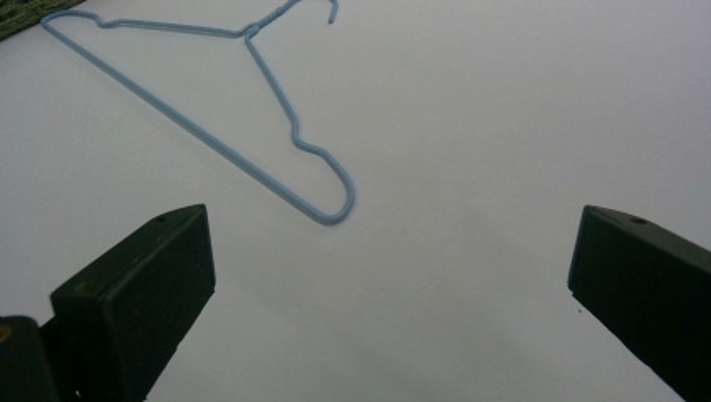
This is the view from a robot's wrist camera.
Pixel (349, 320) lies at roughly 182 millimeters from the camera.
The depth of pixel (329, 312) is 184 millimeters.
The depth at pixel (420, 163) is 235 millimeters.
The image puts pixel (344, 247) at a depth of 205 millimeters.
